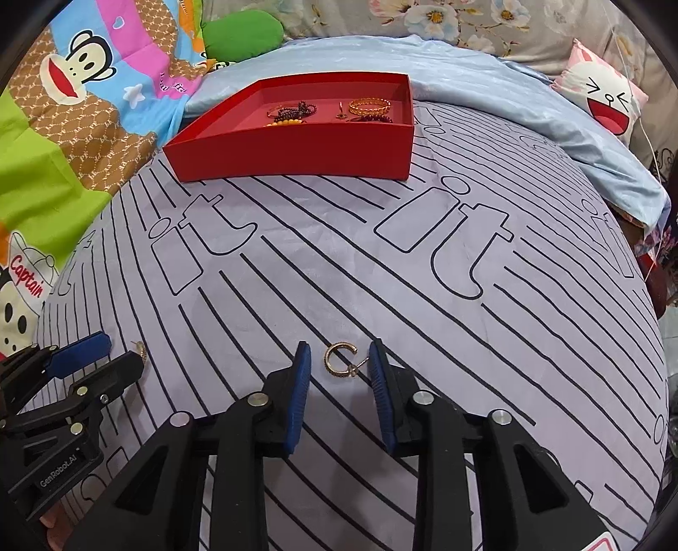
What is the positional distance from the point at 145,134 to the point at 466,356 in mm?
557

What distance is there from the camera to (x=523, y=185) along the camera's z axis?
196 millimetres

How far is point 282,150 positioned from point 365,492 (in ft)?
0.77

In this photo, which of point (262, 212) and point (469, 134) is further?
point (469, 134)

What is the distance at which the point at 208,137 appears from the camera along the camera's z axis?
184 mm

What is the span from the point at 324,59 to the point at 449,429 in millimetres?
685

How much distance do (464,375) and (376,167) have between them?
0.532 ft

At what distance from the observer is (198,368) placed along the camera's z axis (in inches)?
5.03

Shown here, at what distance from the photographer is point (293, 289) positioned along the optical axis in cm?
15.2

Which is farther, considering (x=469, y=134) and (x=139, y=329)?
(x=469, y=134)

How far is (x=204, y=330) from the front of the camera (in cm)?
14.0

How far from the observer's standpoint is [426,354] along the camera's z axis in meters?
0.12

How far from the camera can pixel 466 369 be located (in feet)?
0.39

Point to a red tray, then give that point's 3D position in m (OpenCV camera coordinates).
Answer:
(305, 148), at (-0.028, -0.108, 0.188)

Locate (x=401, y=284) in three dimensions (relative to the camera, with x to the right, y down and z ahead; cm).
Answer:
(3.5, 0.0, 14.8)

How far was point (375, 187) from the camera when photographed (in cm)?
19.6

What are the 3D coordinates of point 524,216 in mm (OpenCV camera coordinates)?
(152, -56, 172)

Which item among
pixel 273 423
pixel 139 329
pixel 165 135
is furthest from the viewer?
pixel 165 135
